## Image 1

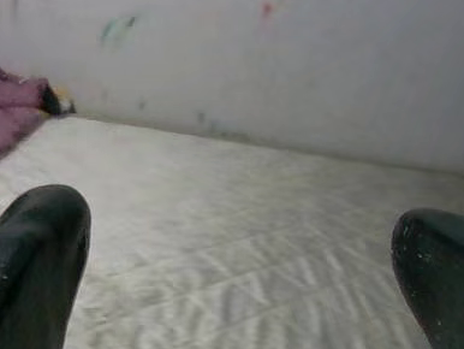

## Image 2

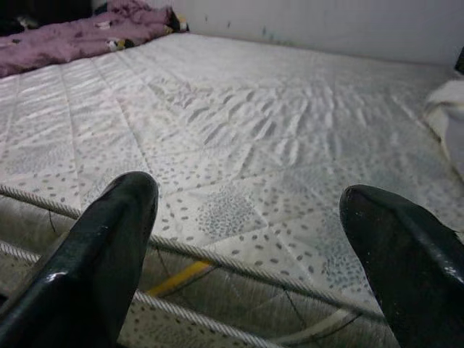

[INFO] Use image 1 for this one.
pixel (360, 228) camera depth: 104.8 centimetres.
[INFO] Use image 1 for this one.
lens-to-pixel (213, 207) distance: 103.3 centimetres.
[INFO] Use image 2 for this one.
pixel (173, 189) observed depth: 39.8 centimetres.
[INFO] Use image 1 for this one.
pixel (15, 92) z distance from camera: 134.5 centimetres.
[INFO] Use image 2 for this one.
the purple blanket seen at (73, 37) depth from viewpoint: 106.8 centimetres.
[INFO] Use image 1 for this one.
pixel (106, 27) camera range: 138.3 centimetres.
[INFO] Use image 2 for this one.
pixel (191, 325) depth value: 32.4 centimetres.
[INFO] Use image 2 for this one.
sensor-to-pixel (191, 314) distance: 31.3 centimetres.
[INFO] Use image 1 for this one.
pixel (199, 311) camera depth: 71.4 centimetres.
